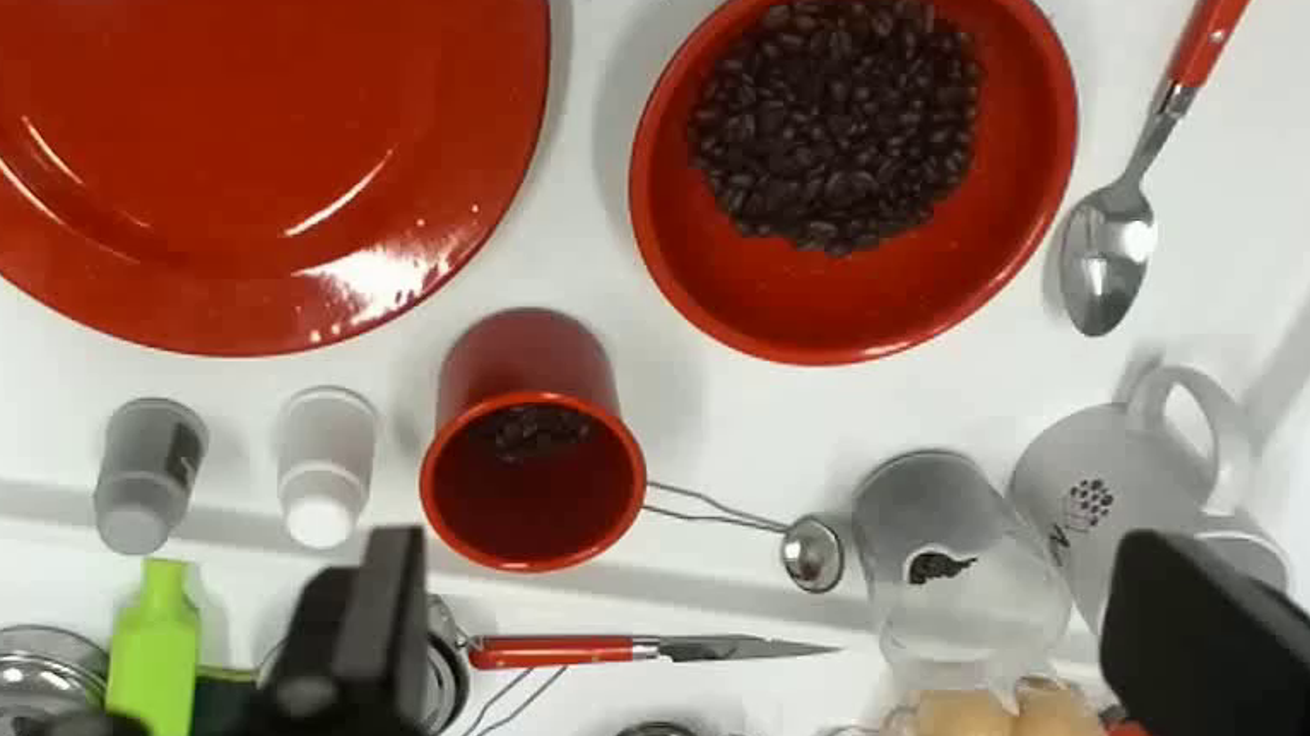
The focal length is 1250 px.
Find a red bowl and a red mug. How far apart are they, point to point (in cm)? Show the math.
Red bowl: at (915, 293), depth ≈ 52.5 cm
Red mug: at (532, 363), depth ≈ 52.0 cm
Offset across the image ≈ 16.3 cm
Depth offset = 52.5 - 52.0 = 0.5 cm
Straight-line distance = sqrt(offset across the image^2 + depth offset^2) = sqrt(16.3^2 + 0.5^2) = 16.3 cm
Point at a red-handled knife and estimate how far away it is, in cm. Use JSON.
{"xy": [558, 649], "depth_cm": 65.2}
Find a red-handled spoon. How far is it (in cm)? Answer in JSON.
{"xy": [1114, 242], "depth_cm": 54.0}
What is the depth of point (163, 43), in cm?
47.4
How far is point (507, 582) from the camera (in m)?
0.620
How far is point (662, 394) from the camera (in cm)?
58.0
